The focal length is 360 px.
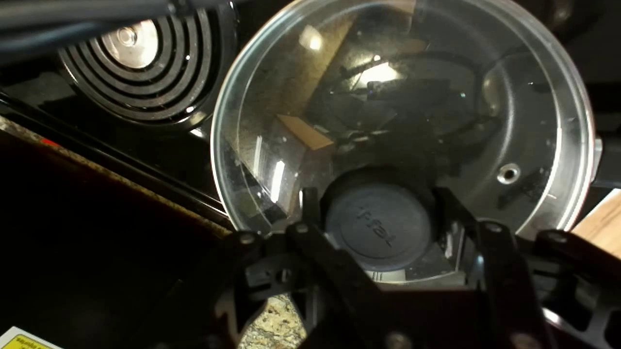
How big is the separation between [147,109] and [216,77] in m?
0.081

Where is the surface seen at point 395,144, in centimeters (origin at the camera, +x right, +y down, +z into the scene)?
(4.4, -1.7, 19.1)

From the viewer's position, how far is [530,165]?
0.604 ft

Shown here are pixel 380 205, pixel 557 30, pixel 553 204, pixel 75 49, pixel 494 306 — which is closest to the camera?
pixel 494 306

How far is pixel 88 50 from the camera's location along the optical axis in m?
0.317

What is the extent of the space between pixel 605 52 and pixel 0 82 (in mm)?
533

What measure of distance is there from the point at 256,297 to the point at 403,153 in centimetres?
11.3

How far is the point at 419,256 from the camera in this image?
0.499 ft

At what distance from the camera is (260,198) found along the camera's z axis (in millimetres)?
205

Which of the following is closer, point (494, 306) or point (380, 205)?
point (494, 306)

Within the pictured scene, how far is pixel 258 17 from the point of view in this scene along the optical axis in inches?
11.25

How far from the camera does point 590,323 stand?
0.107 m

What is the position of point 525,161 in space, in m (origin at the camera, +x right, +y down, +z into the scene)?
(0.111, -0.007, 0.185)

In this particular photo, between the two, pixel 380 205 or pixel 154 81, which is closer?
pixel 380 205

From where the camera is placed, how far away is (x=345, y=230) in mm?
154

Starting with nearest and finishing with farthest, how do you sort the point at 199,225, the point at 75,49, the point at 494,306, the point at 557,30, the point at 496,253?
1. the point at 494,306
2. the point at 496,253
3. the point at 557,30
4. the point at 75,49
5. the point at 199,225

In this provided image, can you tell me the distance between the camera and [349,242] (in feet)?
0.506

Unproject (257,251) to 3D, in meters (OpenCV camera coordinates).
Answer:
(-0.018, 0.025, 0.115)

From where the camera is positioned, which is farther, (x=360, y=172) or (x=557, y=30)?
(x=557, y=30)

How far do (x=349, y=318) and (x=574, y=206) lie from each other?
0.502 feet

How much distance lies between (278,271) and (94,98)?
12.59 inches

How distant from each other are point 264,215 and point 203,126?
165mm

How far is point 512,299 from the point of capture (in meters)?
0.082
